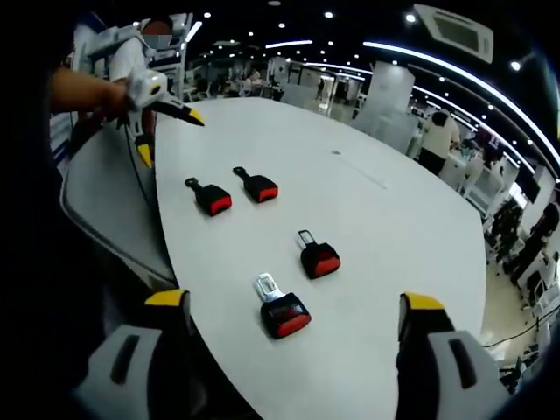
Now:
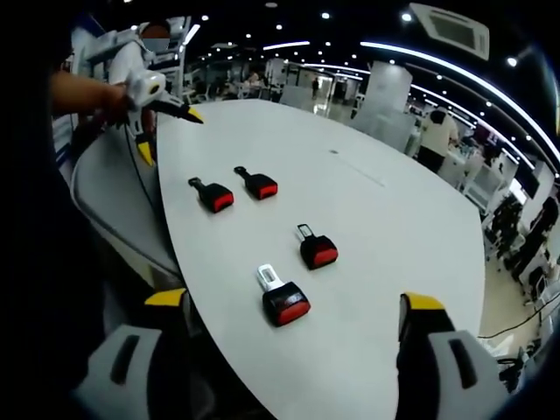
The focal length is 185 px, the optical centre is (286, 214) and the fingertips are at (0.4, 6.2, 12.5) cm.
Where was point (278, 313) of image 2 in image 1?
[277, 326]
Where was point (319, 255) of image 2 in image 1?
[321, 263]
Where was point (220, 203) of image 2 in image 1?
[218, 206]
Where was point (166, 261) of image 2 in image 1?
[161, 268]
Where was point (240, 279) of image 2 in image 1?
[238, 288]
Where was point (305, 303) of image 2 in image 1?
[306, 315]
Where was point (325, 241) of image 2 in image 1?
[328, 249]
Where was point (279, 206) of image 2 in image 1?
[279, 210]
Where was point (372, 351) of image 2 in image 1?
[371, 359]
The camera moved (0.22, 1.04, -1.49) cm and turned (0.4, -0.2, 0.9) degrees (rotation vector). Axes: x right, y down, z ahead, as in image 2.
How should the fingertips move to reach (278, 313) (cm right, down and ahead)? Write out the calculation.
Match in image 1: (277, 326)
Lens distortion: too large to triangulate
Depth by eye ≈ 19.5 cm
Right of the camera ≈ -0.9 cm
Down from the camera ≈ 11.7 cm
Offset = (right, down, depth) − fingertips = (-0.9, 11.7, 19.5) − (0.4, 6.2, 12.5) = (-1.3, 5.5, 7.0) cm
Between the fingers? no
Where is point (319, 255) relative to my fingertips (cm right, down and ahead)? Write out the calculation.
Match in image 1: (321, 263)
Lens distortion: small
With the camera's turn undone = (321, 263) rotated by (-0.4, 0.2, -0.9) degrees = (323, 264)
Disparity in y = 264 − 255 = 9 px, too small to triangulate
Depth by eye ≈ 26.7 cm
Right of the camera ≈ 5.0 cm
Down from the camera ≈ 6.1 cm
Offset = (right, down, depth) − fingertips = (5.0, 6.1, 26.7) − (0.4, 6.2, 12.5) = (4.6, -0.1, 14.2) cm
Between the fingers? no
